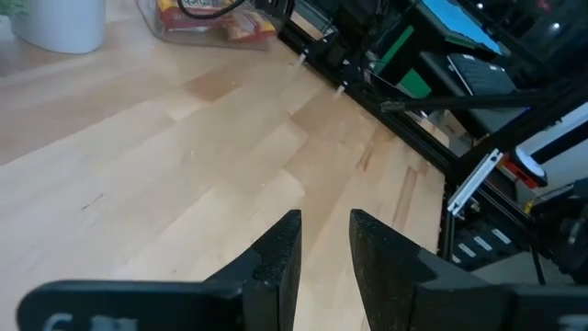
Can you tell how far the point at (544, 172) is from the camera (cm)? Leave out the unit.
268.5
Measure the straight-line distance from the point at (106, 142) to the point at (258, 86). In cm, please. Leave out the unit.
26.7
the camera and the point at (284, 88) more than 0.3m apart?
yes
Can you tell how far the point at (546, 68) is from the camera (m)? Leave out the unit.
2.997
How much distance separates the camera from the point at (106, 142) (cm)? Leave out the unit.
32.8
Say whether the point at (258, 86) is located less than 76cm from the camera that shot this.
yes
